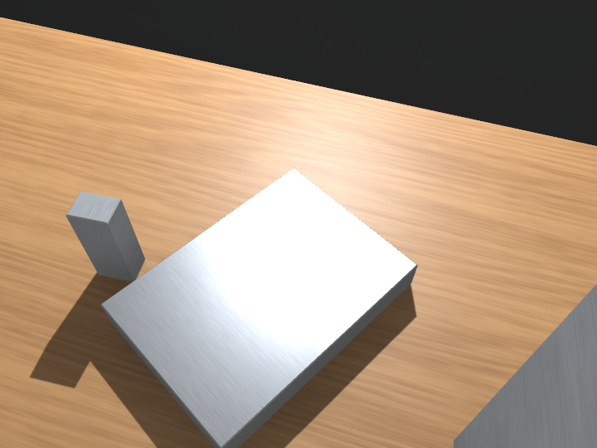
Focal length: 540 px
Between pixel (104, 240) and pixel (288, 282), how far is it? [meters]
0.131

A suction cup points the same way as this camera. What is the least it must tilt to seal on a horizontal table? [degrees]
36

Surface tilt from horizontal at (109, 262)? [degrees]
90

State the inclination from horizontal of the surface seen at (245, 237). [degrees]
0

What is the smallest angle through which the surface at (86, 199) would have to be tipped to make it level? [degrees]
0

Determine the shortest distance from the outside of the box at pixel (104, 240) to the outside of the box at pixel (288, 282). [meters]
0.016

